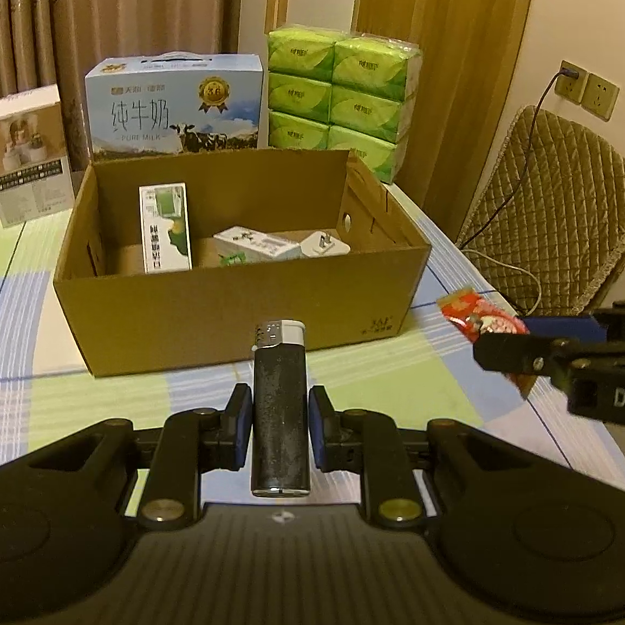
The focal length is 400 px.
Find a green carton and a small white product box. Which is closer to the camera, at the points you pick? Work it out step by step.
Green carton: at (303, 97), depth: about 66.4 cm
Small white product box: at (164, 229), depth: about 43.9 cm
Compare the depths: 43.9 < 66.4
Closer to the camera: small white product box
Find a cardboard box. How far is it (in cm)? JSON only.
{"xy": [131, 321], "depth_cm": 32.4}
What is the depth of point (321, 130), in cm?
69.2
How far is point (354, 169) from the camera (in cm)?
47.9
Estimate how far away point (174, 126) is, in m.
0.562
